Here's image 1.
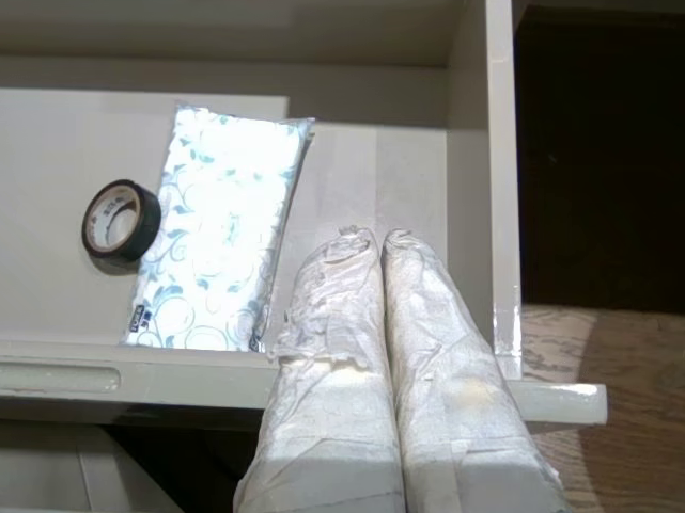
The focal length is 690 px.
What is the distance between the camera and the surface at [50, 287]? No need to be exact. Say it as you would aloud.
fifty-two centimetres
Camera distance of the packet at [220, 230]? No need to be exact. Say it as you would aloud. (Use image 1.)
fifty centimetres
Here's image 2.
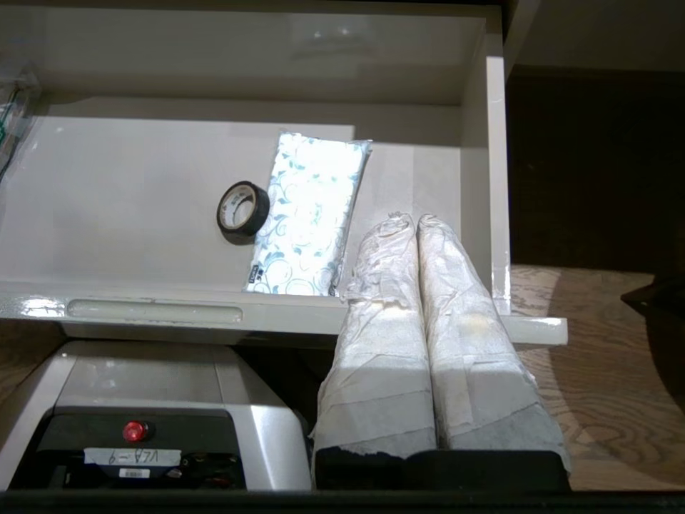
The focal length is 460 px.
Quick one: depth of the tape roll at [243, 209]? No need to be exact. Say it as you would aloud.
fifty-four centimetres
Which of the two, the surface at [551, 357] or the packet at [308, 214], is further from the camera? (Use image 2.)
the surface at [551, 357]
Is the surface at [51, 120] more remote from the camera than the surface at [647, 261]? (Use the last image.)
no
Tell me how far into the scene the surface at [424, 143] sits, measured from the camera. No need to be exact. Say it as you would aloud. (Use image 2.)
fifty-six centimetres
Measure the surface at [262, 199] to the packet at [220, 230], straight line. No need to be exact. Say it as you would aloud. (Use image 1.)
four centimetres
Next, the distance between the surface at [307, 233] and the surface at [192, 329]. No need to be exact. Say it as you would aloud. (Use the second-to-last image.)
twelve centimetres
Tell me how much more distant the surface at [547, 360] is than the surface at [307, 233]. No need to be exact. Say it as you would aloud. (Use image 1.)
thirty-six centimetres
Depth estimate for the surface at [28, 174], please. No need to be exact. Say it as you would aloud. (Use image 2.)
fifty-nine centimetres
